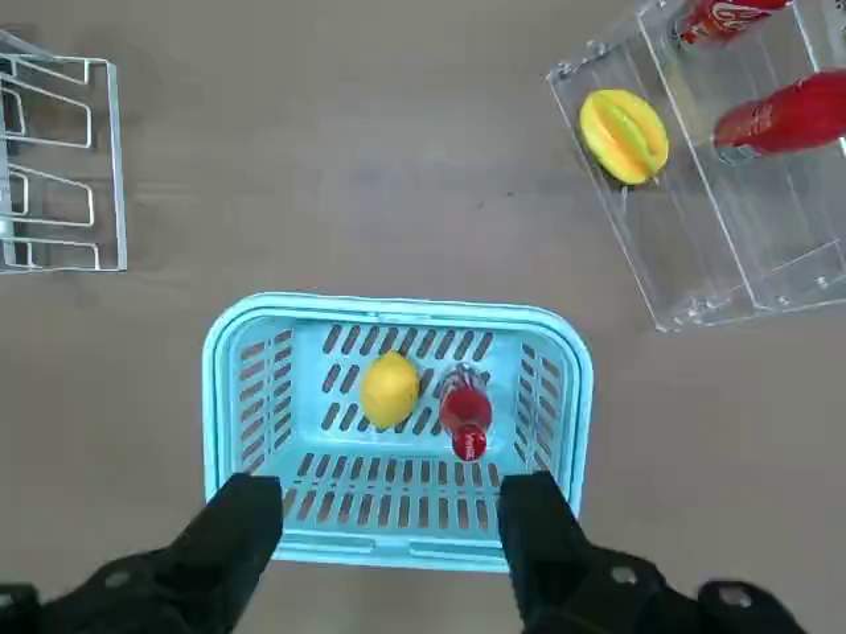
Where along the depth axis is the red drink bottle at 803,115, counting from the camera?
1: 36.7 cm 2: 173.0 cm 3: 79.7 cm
1: 36.7 cm
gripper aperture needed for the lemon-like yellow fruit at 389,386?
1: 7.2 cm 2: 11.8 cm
1: 7.2 cm
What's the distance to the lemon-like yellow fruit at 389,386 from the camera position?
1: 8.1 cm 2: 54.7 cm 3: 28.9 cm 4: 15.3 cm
2: 54.7 cm
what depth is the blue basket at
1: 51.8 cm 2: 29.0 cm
1: 51.8 cm
